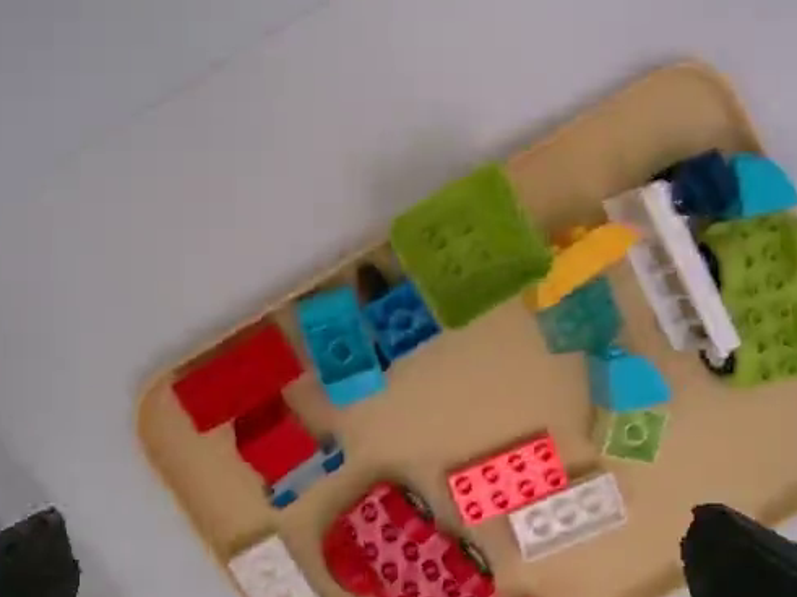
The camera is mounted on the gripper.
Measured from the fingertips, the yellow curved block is 10.7 inches away.
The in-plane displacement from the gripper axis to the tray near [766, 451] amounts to 9.2 inches right and 6.7 inches down.
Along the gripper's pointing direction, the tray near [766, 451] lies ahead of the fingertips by 9.3 inches.
